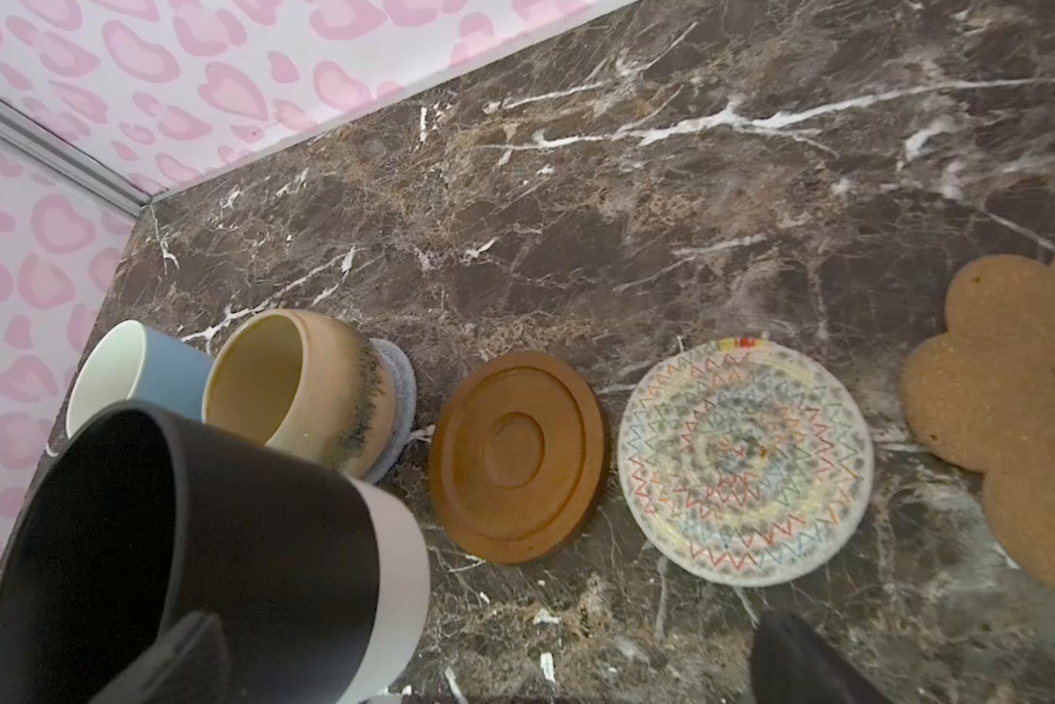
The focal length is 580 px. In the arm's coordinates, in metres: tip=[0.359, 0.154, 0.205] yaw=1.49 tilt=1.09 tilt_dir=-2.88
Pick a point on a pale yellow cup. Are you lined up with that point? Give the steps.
Pale yellow cup: at (301, 390)
Spot straight below the gripper: (733, 657)
Offset right in the image: about -0.172 m
Offset up in the image: about 0.116 m
Image right, in the arm's axes = (cos(yaw), sin(yaw)) = (cos(1.49), sin(1.49)) = (0.081, 0.997)
Image up, in the arm's axes = (-sin(yaw), cos(yaw)) = (-0.997, 0.081)
Move = offset right * image right + offset up * image up = -0.172 * (0.081, 0.997) + 0.116 * (-0.997, 0.081) = (-0.130, -0.162) m
New position = tip + move = (0.359, 0.154) + (-0.130, -0.162) = (0.229, -0.008) m
Length of the move = sqrt((-0.130)^2 + (-0.162)^2) = 0.208 m
Lined up (within 0.02 m)? 0.208 >= 0.02, so no
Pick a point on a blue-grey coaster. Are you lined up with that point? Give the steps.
Blue-grey coaster: at (405, 423)
Spot straight below the gripper: (733, 657)
Offset right in the image: about -0.173 m
Offset up in the image: about 0.125 m
Image right, in the arm's axes = (cos(yaw), sin(yaw)) = (cos(1.49), sin(1.49)) = (0.081, 0.997)
Image up, in the arm's axes = (-sin(yaw), cos(yaw)) = (-0.997, 0.081)
Move = offset right * image right + offset up * image up = -0.173 * (0.081, 0.997) + 0.125 * (-0.997, 0.081) = (-0.139, -0.162) m
New position = tip + move = (0.359, 0.154) + (-0.139, -0.162) = (0.220, -0.008) m
Length of the move = sqrt((-0.139)^2 + (-0.162)^2) = 0.213 m
Lined up (within 0.02 m)? 0.213 >= 0.02, so no
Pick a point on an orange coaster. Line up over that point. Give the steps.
Orange coaster: at (519, 444)
Spot straight below the gripper: (733, 657)
Offset right in the image: about -0.091 m
Offset up in the image: about 0.098 m
Image right, in the arm's axes = (cos(yaw), sin(yaw)) = (cos(1.49), sin(1.49)) = (0.081, 0.997)
Image up, in the arm's axes = (-sin(yaw), cos(yaw)) = (-0.997, 0.081)
Move = offset right * image right + offset up * image up = -0.091 * (0.081, 0.997) + 0.098 * (-0.997, 0.081) = (-0.105, -0.083) m
New position = tip + move = (0.359, 0.154) + (-0.105, -0.083) = (0.254, 0.071) m
Length of the move = sqrt((-0.105)^2 + (-0.083)^2) = 0.134 m
Lined up before moving (within 0.02 m)? 0.134 >= 0.02, so no
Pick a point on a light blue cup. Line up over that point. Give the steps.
Light blue cup: at (147, 362)
Spot straight below the gripper: (733, 657)
Offset right in the image: about -0.307 m
Offset up in the image: about 0.159 m
Image right, in the arm's axes = (cos(yaw), sin(yaw)) = (cos(1.49), sin(1.49)) = (0.081, 0.997)
Image up, in the arm's axes = (-sin(yaw), cos(yaw)) = (-0.997, 0.081)
Move = offset right * image right + offset up * image up = -0.307 * (0.081, 0.997) + 0.159 * (-0.997, 0.081) = (-0.183, -0.293) m
New position = tip + move = (0.359, 0.154) + (-0.183, -0.293) = (0.176, -0.139) m
Length of the move = sqrt((-0.183)^2 + (-0.293)^2) = 0.345 m
Lined up before moving (within 0.02 m)? 0.345 >= 0.02, so no
